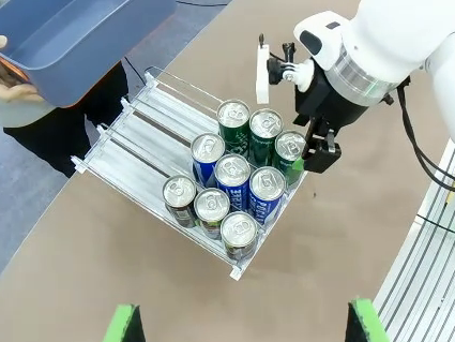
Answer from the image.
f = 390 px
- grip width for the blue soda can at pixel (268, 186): 1.7 inches
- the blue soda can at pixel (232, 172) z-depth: 21.7 inches
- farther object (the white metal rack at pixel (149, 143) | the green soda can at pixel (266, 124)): The white metal rack
